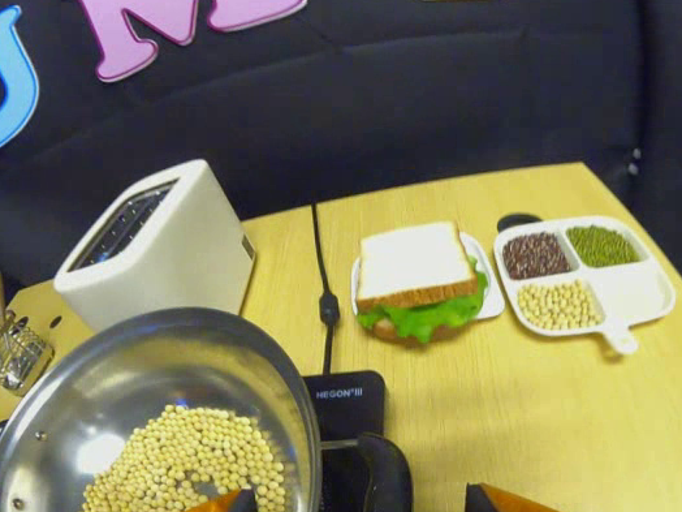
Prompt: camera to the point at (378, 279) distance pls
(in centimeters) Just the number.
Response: 36.0

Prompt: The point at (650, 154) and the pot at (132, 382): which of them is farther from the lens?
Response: point at (650, 154)

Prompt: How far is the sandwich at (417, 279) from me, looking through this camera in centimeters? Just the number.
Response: 33.7

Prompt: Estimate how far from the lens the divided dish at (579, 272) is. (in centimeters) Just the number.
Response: 33.1

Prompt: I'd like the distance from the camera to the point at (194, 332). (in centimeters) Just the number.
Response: 26.2

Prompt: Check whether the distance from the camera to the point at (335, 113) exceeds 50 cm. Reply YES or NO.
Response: YES

